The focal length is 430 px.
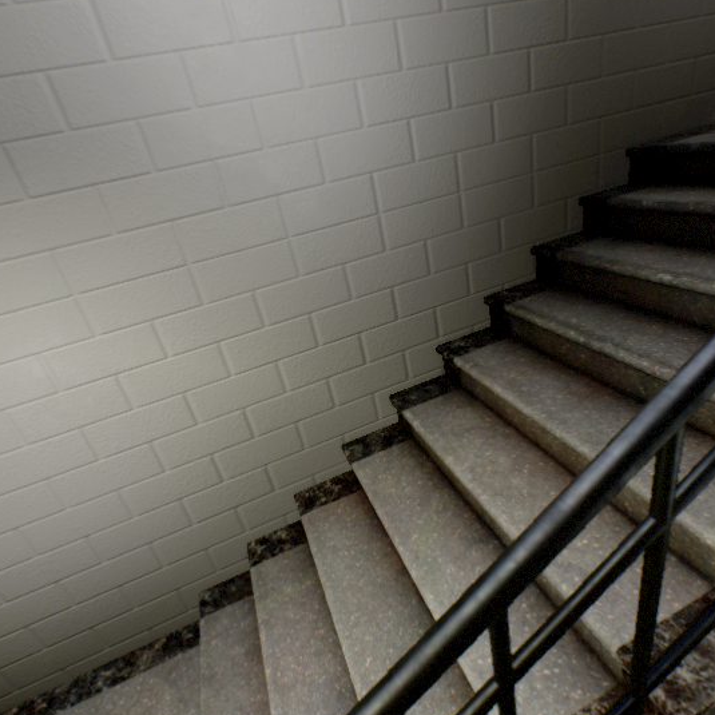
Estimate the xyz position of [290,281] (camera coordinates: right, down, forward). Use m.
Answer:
(-0.28, -0.32, 1.79)

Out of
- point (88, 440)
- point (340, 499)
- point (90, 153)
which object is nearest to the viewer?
point (90, 153)

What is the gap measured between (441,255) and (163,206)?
3.88ft

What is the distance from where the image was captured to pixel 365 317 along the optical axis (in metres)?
1.97

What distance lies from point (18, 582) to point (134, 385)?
102 cm

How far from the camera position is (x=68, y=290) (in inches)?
60.7

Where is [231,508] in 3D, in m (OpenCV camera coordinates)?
(-0.61, 0.73, 2.11)

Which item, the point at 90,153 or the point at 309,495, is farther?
the point at 309,495

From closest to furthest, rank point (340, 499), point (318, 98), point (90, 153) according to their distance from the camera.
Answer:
point (90, 153), point (318, 98), point (340, 499)

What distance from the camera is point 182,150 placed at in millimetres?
1493

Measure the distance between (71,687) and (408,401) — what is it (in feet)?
6.94

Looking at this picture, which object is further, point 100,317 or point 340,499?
point 340,499

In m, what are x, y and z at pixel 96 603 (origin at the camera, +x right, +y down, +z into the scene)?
(-1.21, 1.14, 2.05)

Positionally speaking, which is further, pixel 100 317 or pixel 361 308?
pixel 361 308

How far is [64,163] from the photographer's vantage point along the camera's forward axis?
4.60ft

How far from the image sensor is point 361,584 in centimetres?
169

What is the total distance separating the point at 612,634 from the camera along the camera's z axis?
3.42 feet

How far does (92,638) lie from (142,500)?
79 cm

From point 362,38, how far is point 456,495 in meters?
1.79

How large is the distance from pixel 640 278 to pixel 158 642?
2799mm

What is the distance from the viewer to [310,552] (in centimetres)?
208

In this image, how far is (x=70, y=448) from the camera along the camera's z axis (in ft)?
5.74

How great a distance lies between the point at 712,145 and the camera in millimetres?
1752
